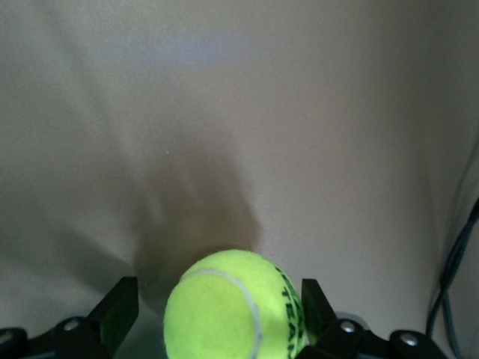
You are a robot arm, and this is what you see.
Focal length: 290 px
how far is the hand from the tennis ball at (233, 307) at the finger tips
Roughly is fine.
The fingertips are 5cm from the tennis ball at (233, 307).
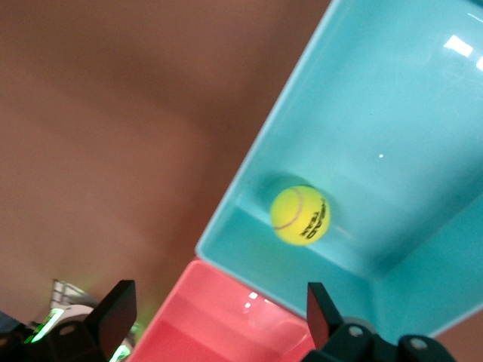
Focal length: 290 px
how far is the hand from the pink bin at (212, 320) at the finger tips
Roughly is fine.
The fingertips are 40cm from the pink bin at (212, 320).
